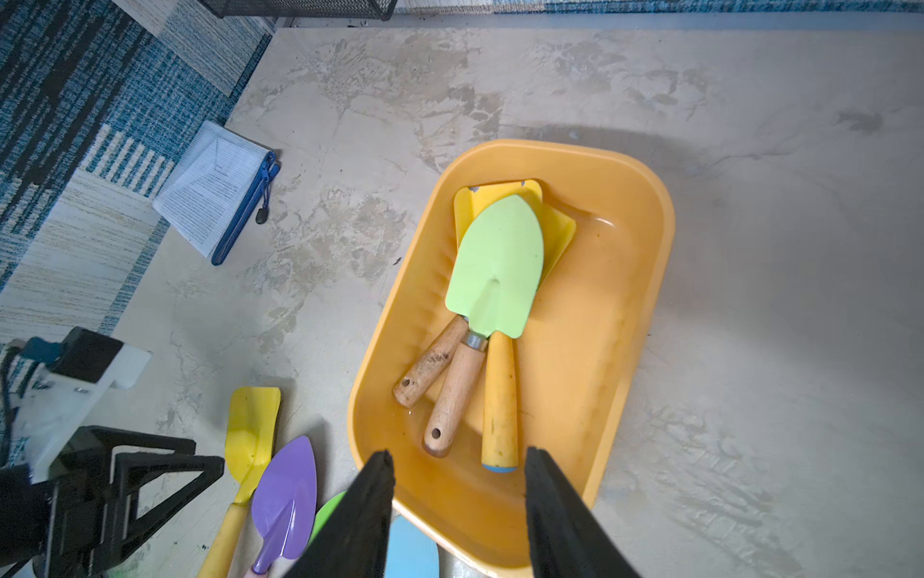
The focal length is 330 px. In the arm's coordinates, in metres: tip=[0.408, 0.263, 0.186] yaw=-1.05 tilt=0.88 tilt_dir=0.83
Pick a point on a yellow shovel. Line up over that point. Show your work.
Yellow shovel: at (255, 402)
Spot straight below the gripper: (535, 440)
Gap right in the picture ≈ -0.286 m
Gap up in the picture ≈ 0.026 m
Picture right, in the arm's axes = (cos(yaw), sin(yaw)) = (cos(-1.05), sin(-1.05)) = (0.498, -0.867)
Picture up, in the arm's axes = (-sin(yaw), cos(yaw)) = (0.867, 0.498)
Move = gap right * picture right + gap up * picture up = -0.286 * (0.498, -0.867) + 0.026 * (0.867, 0.498) = (-0.120, 0.261) m
Target = tip + move = (0.408, 0.263) + (-0.120, 0.261) = (0.288, 0.524) m
Distance to move = sqrt((-0.120)^2 + 0.261^2) = 0.287 m
Already lined up (within 0.02 m)? 0.287 >= 0.02, so no
